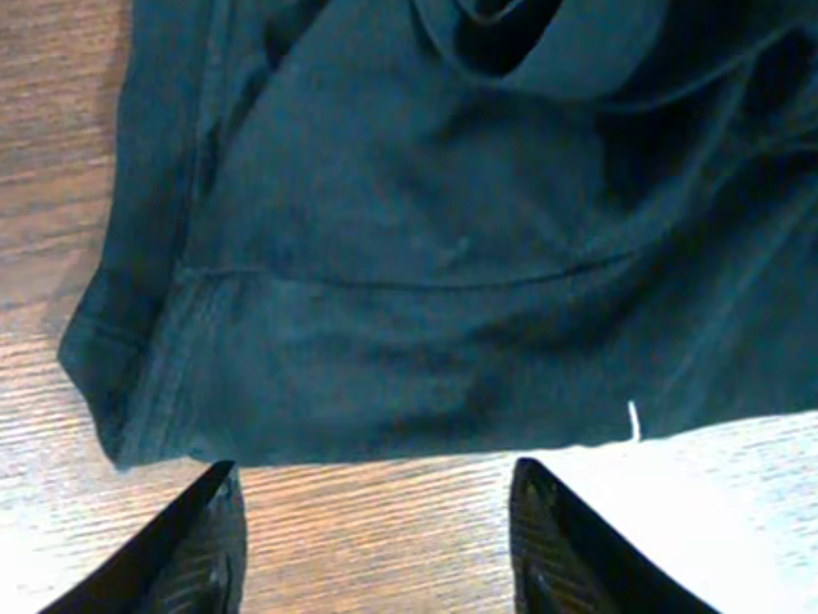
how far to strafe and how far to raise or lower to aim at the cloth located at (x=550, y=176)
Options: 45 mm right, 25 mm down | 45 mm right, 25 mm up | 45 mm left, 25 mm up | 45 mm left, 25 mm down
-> 45 mm right, 25 mm up
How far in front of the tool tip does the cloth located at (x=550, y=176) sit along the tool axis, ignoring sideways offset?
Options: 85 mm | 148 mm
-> 85 mm
